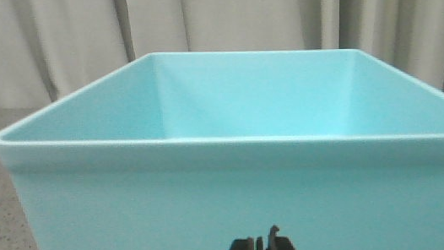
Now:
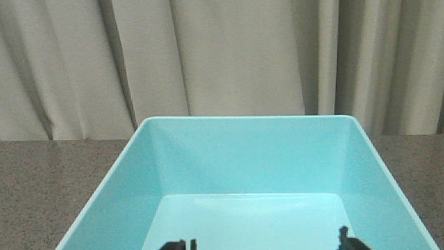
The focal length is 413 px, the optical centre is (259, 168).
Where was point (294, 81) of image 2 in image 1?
[297, 43]
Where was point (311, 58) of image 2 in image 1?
[313, 21]
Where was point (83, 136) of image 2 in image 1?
hidden
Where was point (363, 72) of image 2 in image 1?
[366, 35]
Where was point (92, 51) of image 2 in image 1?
[97, 11]
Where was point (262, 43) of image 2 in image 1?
[264, 3]
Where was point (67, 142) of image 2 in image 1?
hidden
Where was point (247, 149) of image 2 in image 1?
[250, 86]
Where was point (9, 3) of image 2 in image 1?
out of view
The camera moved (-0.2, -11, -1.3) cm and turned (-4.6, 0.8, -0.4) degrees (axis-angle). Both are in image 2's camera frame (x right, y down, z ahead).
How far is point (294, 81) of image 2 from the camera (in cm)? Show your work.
In image 1: (297, 43)
Lens distortion: small
Corrected for the turn = (297, 43) rotated by (4.6, -0.8, 0.4) degrees = (293, 6)
Shift in y = 6 - 81 = -75 px
Pixels from centre = 6 - 168 = -162 px
Depth = (focal length * move down - pixels from centre * move ahead) / shift = (413 * (-11) - (-162) * (-1.3)) / (-75) = (-4543 - 210.6) / (-75) = -4753.6 / (-75) = 63.4 cm
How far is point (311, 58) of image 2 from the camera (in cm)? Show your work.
In image 1: (313, 21)
Lens distortion: small
Corrected for the turn = (313, 21) rotated by (4.6, -0.8, 0.4) degrees = (310, -17)
Shift in y = -17 - 58 = -75 px
Pixels from centre = -17 - 168 = -185 px
Depth = (focal length * move down - pixels from centre * move ahead) / shift = (413 * (-11) - (-185) * (-1.3)) / (-75) = (-4543 - 240.5) / (-75) = -4783.5 / (-75) = 63.8 cm
